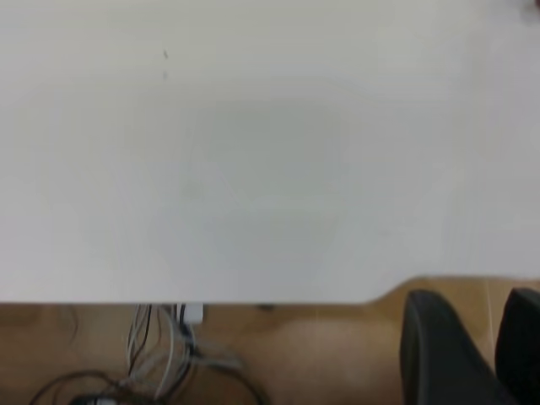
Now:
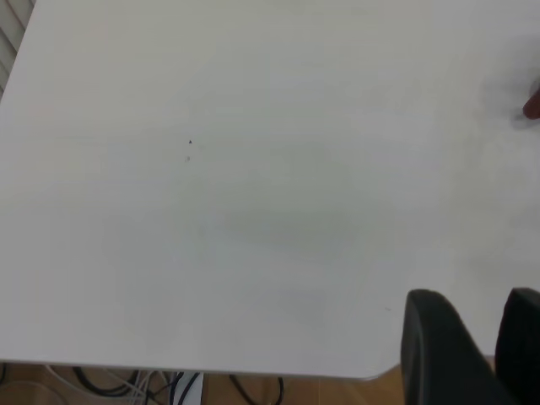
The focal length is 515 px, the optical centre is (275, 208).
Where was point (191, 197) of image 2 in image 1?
[171, 119]
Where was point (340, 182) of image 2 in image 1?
[333, 94]
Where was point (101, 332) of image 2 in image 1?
[92, 266]
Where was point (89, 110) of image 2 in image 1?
[48, 19]
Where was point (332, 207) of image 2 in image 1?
[325, 124]
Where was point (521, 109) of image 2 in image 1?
out of view
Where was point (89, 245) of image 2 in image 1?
[67, 176]
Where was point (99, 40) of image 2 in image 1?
out of view
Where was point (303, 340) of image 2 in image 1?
[297, 266]
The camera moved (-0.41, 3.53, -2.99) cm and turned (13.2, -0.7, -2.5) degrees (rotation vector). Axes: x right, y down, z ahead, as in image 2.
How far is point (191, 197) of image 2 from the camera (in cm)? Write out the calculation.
Same point in image 1: (171, 119)
Lens distortion: small
Corrected for the turn = (171, 119) rotated by (-13.2, 0.7, 2.5) degrees = (180, 234)
Shift in y = 234 − 197 = 37 px
Pixels from centre = 234 − 208 = 26 px
Depth = (focal length × move down − pixels from centre × move ahead) ÷ shift = (515 × 3.53 − 26 × (-2.99)) ÷ 37 = (1817.95 − (-77.74)) ÷ 37 = 1895.69 ÷ 37 = 51.2 cm
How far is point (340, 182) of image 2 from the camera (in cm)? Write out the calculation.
Same point in image 1: (333, 94)
Lens distortion: small
Corrected for the turn = (333, 94) rotated by (-13.2, 0.7, 2.5) degrees = (340, 217)
Shift in y = 217 − 182 = 35 px
Pixels from centre = 217 − 208 = 9 px
Depth = (focal length × move down − pixels from centre × move ahead) ÷ shift = (515 × 3.53 − 9 × (-2.99)) ÷ 35 = (1817.95 − (-26.91)) ÷ 35 = 1844.86 ÷ 35 = 52.7 cm
